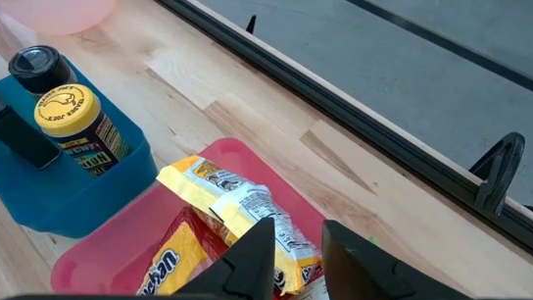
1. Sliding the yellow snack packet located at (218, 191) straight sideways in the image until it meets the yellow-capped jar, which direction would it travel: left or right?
left
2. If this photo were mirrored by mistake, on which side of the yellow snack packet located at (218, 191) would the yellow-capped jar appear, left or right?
right
